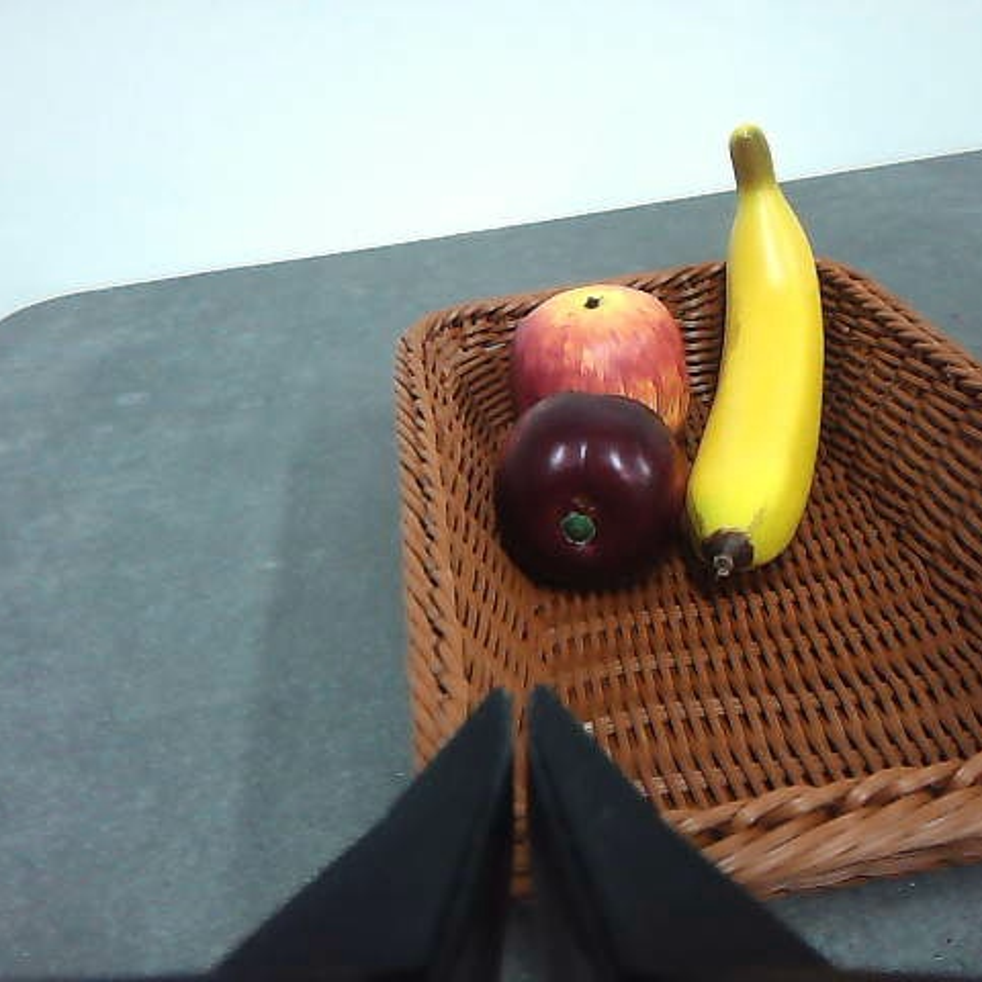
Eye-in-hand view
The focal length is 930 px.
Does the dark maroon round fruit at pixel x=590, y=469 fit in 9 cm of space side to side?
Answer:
Yes
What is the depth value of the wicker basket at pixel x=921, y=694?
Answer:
About 26.7 cm
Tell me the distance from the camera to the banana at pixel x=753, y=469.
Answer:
About 29.8 cm
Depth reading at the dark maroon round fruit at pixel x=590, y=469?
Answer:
About 29.0 cm
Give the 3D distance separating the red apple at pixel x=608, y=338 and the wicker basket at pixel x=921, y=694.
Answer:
About 15.7 cm
